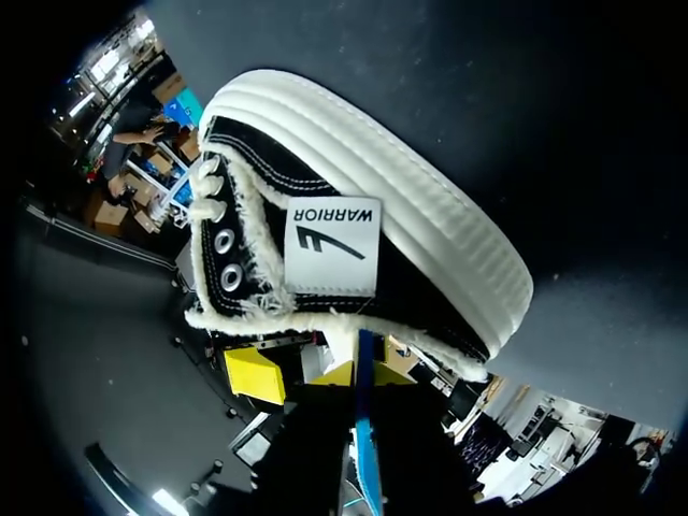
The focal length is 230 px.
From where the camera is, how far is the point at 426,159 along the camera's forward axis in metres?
0.078

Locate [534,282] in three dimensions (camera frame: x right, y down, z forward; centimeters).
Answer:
(7.8, 0.4, 7.8)

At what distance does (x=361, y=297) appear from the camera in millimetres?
80

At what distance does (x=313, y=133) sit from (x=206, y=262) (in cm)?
7.2

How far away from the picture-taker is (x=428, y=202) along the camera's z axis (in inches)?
2.93

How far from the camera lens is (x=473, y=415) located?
1.846m

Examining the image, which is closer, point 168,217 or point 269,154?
point 269,154

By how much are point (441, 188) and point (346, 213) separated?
0.036 m

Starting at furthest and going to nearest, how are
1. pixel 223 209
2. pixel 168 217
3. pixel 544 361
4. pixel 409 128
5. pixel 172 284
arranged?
pixel 172 284 > pixel 168 217 > pixel 544 361 > pixel 223 209 > pixel 409 128

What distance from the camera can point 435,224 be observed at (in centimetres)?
7.4

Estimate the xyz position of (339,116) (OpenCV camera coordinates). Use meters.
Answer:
(-0.008, -0.065, 0.076)

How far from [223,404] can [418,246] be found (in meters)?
3.890

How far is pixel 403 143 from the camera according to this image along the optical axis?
0.076 m

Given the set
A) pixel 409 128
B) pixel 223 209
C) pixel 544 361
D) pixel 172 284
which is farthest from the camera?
pixel 172 284

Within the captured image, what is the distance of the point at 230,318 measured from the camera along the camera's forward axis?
76mm

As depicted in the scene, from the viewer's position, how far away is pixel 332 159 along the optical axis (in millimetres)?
76

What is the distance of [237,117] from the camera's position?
83 mm

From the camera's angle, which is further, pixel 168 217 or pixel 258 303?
pixel 168 217

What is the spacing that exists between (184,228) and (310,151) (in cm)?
394.9

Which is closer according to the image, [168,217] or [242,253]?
[242,253]

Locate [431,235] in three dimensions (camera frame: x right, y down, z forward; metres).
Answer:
(0.025, -0.013, 0.075)

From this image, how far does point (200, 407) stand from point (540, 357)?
12.568 ft

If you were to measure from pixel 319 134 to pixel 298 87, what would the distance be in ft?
0.114
